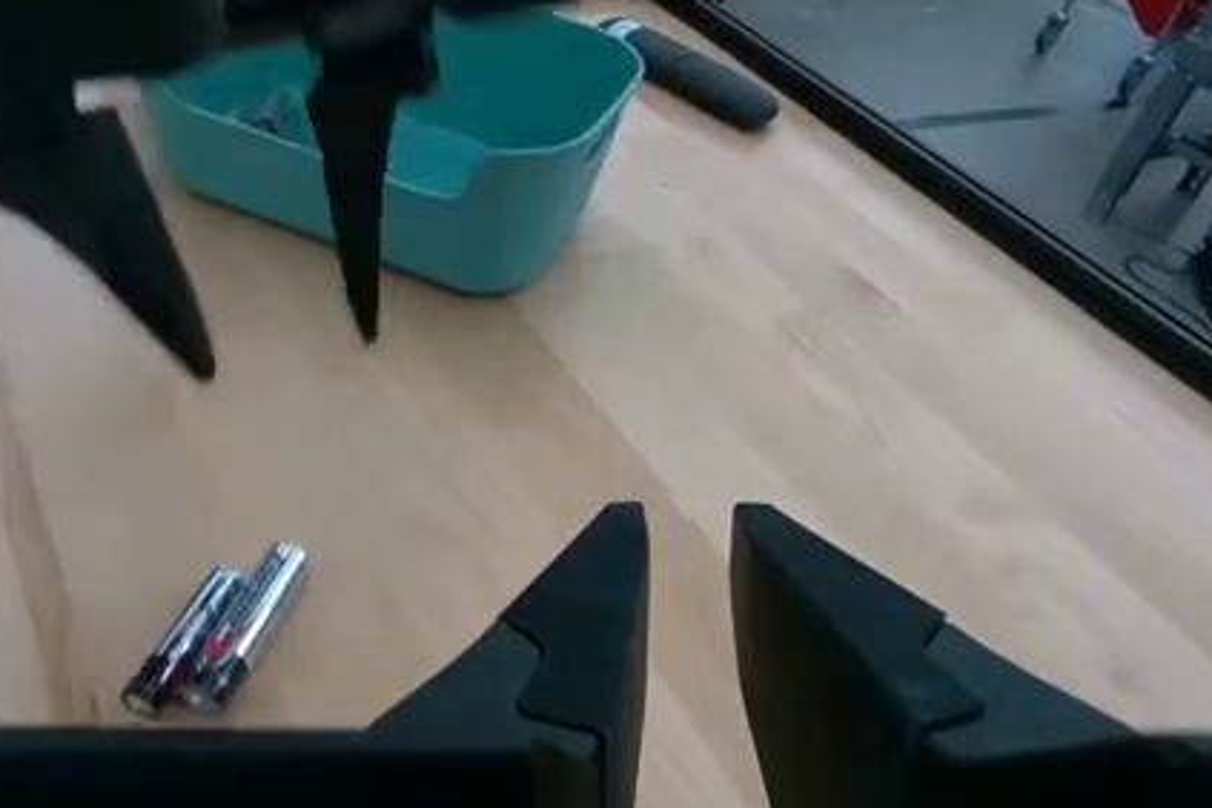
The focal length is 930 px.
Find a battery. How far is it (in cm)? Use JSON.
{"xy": [233, 648], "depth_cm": 24.8}
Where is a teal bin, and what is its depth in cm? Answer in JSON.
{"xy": [520, 113], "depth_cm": 47.0}
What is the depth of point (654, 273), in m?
0.439
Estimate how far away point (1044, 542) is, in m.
0.358
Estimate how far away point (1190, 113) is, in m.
2.717
